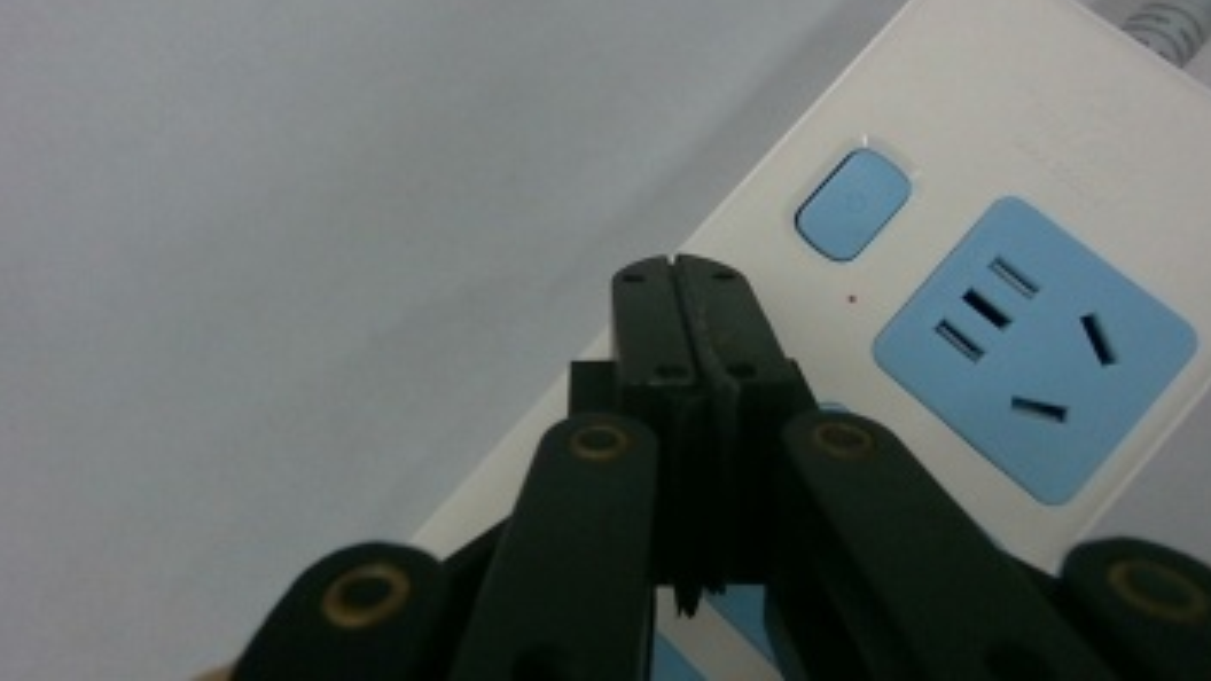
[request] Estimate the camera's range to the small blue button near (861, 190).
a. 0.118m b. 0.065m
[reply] a.
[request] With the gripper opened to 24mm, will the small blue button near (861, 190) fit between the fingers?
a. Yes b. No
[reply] a.
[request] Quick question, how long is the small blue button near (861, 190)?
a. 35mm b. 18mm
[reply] b.
